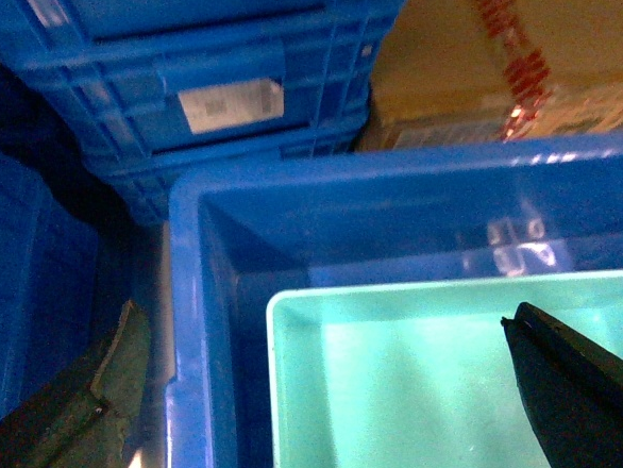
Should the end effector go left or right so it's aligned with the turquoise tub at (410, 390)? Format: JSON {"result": "right"}
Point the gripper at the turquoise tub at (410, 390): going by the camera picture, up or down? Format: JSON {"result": "down"}
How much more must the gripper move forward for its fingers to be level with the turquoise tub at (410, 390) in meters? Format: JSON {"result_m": 0.170}
